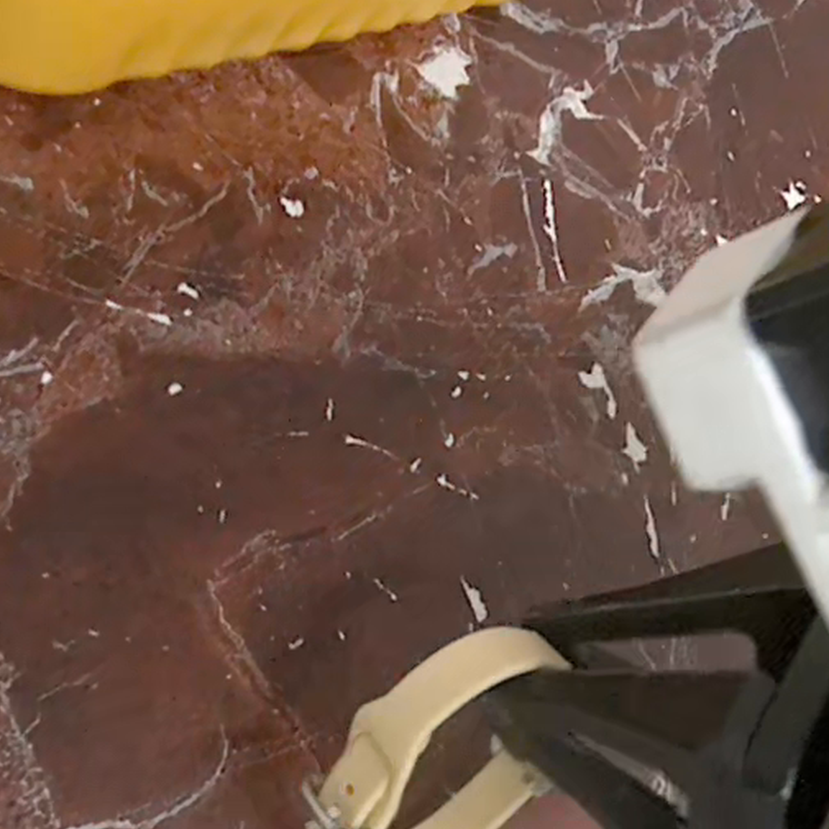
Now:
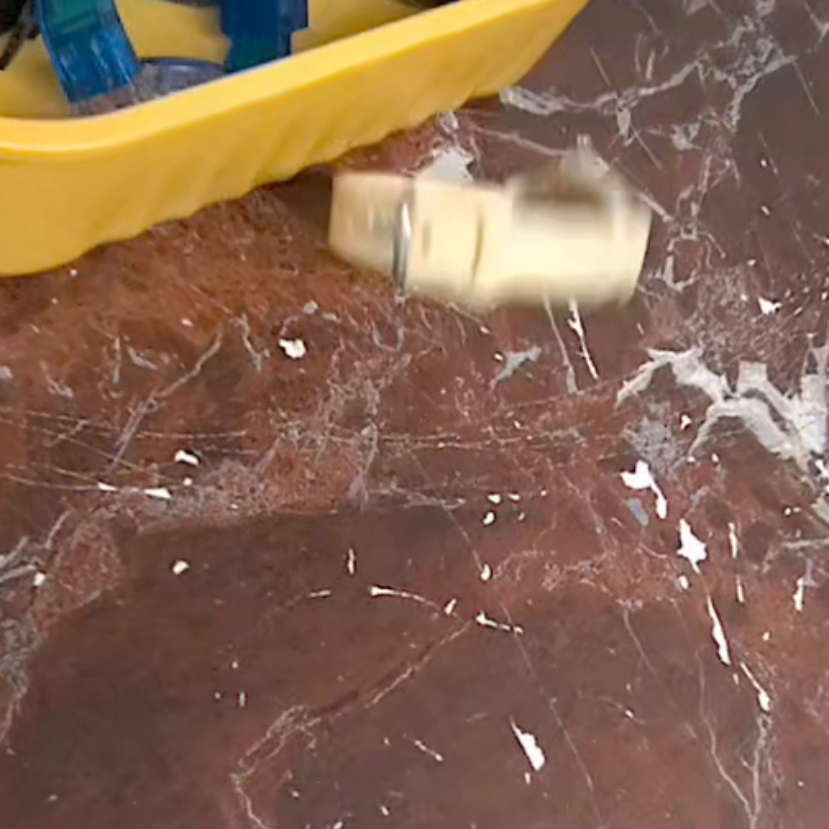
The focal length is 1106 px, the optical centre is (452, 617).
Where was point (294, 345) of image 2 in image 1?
[294, 204]
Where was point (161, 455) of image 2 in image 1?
[165, 284]
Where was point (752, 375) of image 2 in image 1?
hidden
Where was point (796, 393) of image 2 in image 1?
hidden
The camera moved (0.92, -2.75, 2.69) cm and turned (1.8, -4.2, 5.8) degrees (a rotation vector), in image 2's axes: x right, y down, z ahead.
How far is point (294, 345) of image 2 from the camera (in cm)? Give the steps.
In image 1: (294, 204)
Lens distortion: small, but non-square pixels can throw off triangulation
Depth by eye: about 28.3 cm
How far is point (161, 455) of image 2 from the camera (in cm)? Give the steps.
In image 1: (165, 284)
Lens distortion: small, but non-square pixels can throw off triangulation
Depth by eye: about 25.9 cm
